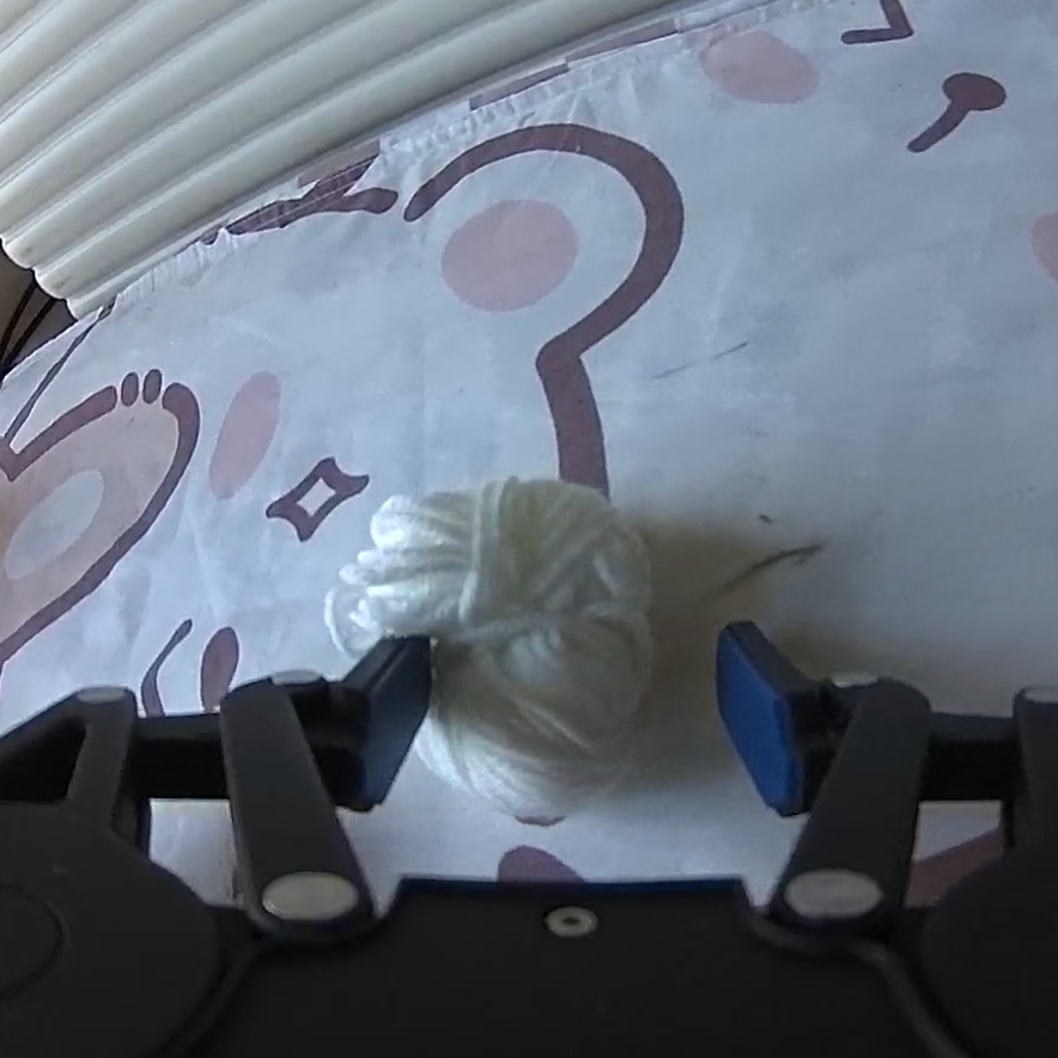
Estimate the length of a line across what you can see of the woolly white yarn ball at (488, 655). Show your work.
True size ≈ 5.2 cm
Opposite edges: (426, 764), (587, 487)
Apparent size = sqrt((587 - 426)^2 + (764 - 487)^2) = 320 px
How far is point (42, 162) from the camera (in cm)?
32.8
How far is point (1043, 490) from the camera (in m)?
0.162
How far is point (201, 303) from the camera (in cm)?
33.1
